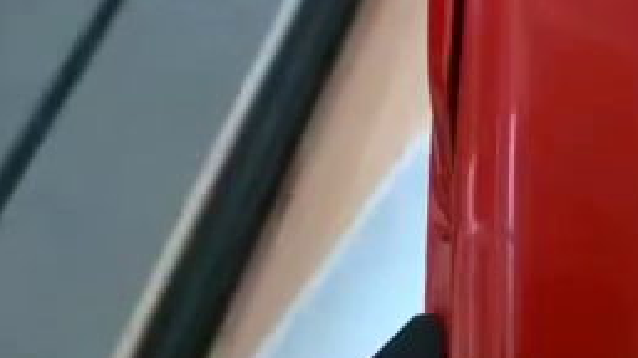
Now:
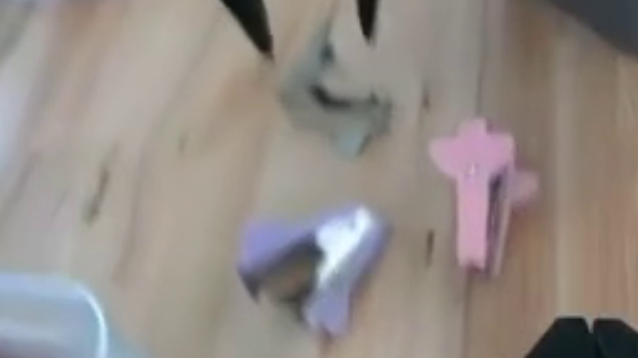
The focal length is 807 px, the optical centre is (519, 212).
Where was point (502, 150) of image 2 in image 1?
out of view
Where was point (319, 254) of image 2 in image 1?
out of view
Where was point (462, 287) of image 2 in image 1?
out of view
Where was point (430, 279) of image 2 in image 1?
out of view
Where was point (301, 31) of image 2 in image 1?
out of view
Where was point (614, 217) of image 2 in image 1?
out of view
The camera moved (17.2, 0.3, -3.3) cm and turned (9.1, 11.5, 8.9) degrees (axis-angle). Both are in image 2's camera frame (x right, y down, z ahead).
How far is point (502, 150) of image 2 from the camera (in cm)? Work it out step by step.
Same point in image 1: out of view, so can't triangulate
Depth by eye ≈ 28.4 cm
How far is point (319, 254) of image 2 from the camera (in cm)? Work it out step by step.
Same point in image 1: out of view, so can't triangulate
Depth by eye ≈ 30.0 cm
